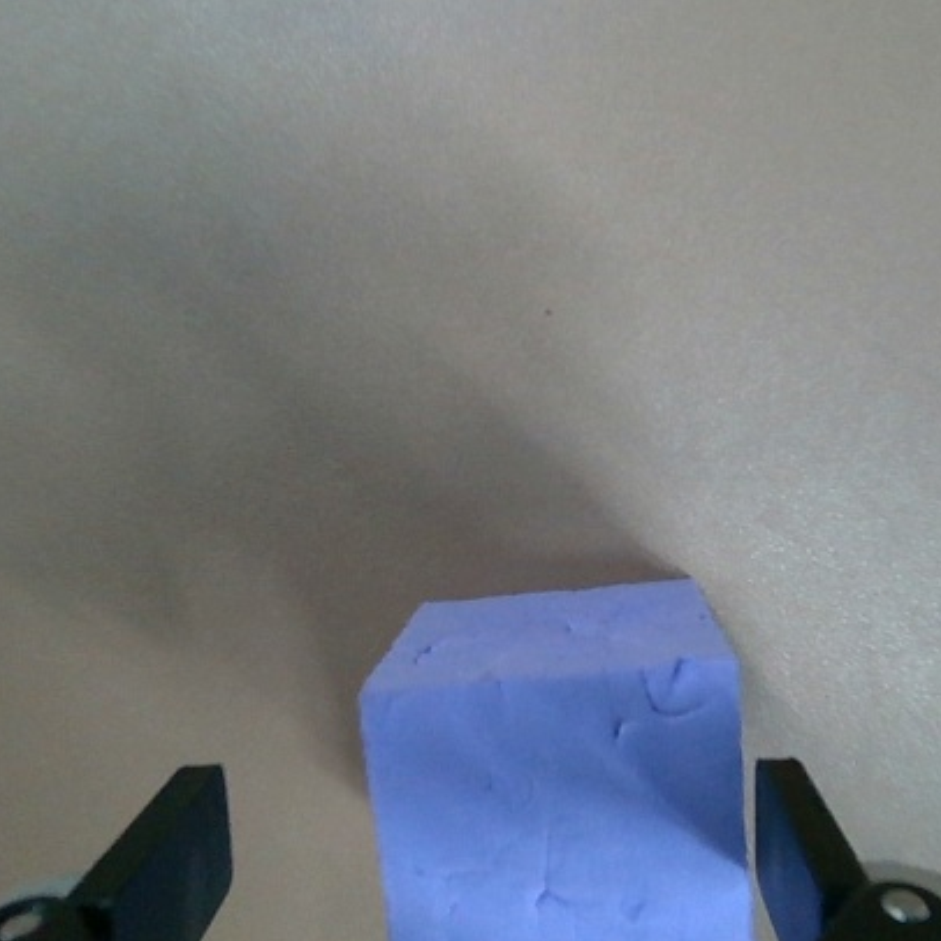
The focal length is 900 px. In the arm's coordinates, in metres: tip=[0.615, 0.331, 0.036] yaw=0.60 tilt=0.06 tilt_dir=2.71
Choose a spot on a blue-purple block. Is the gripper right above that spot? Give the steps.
Blue-purple block: pixel (555, 733)
Going straight down, the gripper lands at: (493, 772)
Offset right in the image ≈ 0.012 m
Offset up in the image ≈ 0.015 m
Image right, in the arm's axes = (cos(yaw), sin(yaw)) = (cos(0.60), sin(0.60)) = (0.825, 0.565)
Image up, in the arm's axes = (-sin(yaw), cos(yaw)) = (-0.565, 0.825)
Move = offset right · image right + offset up · image up = 0.012 · (0.825, 0.565) + 0.015 · (-0.565, 0.825) = (0.001, 0.019) m
Goal = tip + move = (0.615, 0.331) + (0.001, 0.019) = (0.616, 0.350) m
Distance to move = √(0.001² + 0.019²) = 0.019 m
Lined up (within 0.02 m)? 0.019 < 0.02, so yes
